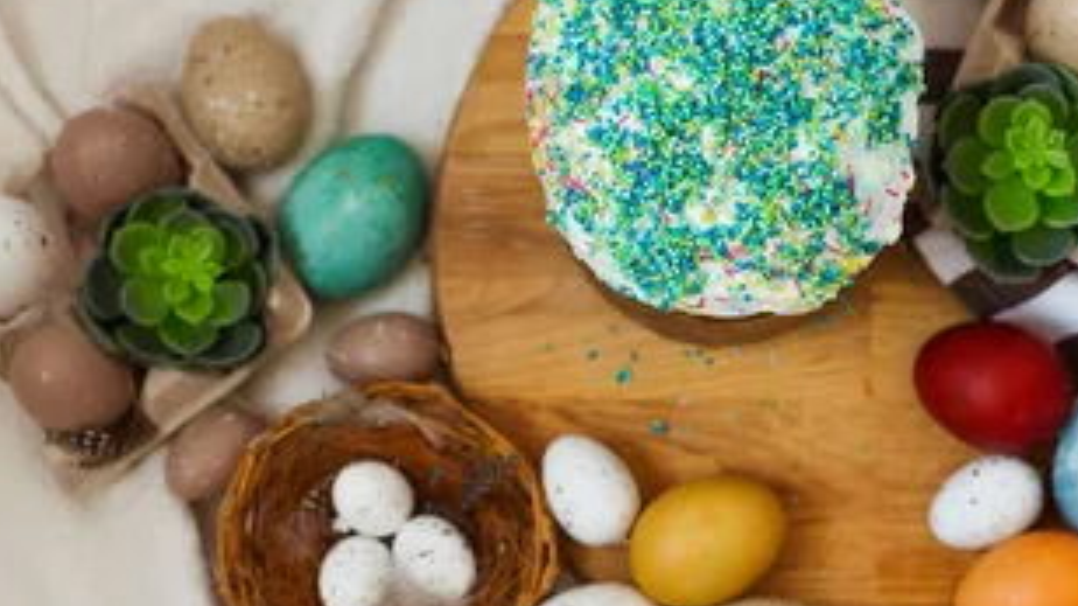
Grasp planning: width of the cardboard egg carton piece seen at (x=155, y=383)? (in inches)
About 4.2 inches.
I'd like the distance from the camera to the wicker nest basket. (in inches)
About 44.4 inches.
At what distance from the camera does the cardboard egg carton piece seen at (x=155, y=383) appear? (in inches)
About 45.3 inches.
